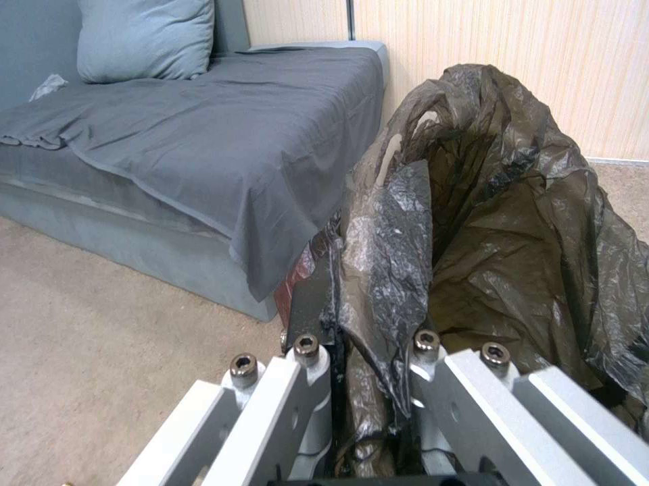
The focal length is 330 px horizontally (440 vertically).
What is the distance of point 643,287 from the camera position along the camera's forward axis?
5.58 inches

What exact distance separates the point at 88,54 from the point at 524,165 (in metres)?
1.486

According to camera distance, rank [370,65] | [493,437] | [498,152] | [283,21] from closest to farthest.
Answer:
1. [493,437]
2. [498,152]
3. [370,65]
4. [283,21]

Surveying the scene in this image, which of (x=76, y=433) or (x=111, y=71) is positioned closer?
(x=76, y=433)

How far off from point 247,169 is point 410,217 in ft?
1.477

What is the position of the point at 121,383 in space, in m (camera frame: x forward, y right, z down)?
(0.663, -0.402, 0.201)

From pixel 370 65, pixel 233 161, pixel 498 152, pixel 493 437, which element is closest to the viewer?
pixel 493 437

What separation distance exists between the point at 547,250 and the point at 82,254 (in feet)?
3.925

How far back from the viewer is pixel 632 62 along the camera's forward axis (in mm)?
849

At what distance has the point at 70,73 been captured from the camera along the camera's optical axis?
129.7 cm

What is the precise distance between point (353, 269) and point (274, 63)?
1.023m

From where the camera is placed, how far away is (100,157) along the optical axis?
0.642 m

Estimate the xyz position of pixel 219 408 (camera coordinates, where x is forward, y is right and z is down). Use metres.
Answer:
(0.085, -0.026, 0.031)

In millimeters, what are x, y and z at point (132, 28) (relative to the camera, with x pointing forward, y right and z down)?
(1081, -625, -552)

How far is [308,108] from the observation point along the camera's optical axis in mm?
717

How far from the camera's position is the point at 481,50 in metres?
0.989

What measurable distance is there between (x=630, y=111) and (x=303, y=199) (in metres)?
0.965

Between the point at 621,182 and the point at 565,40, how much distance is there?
13.44 inches

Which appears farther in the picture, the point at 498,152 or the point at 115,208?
the point at 115,208

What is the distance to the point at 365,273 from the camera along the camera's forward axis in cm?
11.9

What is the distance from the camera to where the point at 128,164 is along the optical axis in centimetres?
60.5

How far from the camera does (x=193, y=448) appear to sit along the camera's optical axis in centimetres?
7.5

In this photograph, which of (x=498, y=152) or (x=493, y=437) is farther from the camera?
(x=498, y=152)
